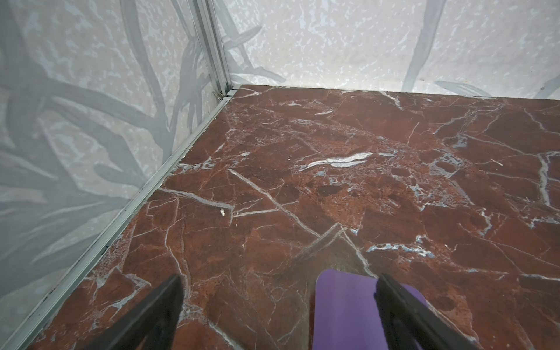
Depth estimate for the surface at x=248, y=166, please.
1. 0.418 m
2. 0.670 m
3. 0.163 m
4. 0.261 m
4.
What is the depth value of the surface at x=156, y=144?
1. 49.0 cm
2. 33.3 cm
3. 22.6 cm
2.
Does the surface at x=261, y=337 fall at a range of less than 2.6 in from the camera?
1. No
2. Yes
1.
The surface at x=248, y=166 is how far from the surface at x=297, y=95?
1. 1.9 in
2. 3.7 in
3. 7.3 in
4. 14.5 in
3.
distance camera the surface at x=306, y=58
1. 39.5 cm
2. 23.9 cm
1.
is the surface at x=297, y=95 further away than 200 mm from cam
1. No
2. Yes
2.
